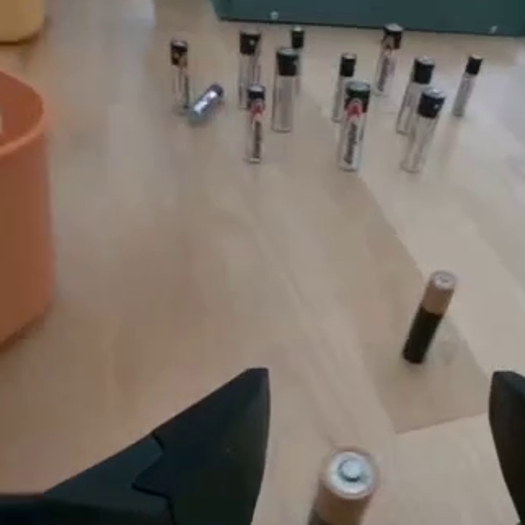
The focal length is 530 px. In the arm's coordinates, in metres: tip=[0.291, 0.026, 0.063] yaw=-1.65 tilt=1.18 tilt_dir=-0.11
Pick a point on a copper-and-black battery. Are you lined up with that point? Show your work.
Copper-and-black battery: pixel (348, 483)
Where the gripper would land, going straight down: (368, 458)
Offset right in the image ≈ -0.005 m
Offset up in the image ≈ -0.006 m
Image right, in the arm's axes = (cos(yaw), sin(yaw)) = (cos(-1.65), sin(-1.65)) = (-0.079, -0.997)
Image up, in the arm's axes = (-sin(yaw), cos(yaw)) = (0.997, -0.079)
Move = offset right * image right + offset up * image up = -0.005 * (-0.079, -0.997) + (-0.006) * (0.997, -0.079) = (-0.006, 0.005) m
Target = tip + move = (0.291, 0.026) + (-0.006, 0.005) = (0.285, 0.031) m
Distance to move = sqrt((-0.006)^2 + 0.005^2) = 0.008 m
Lined up (within 0.02 m)? 0.008 < 0.02, so yes
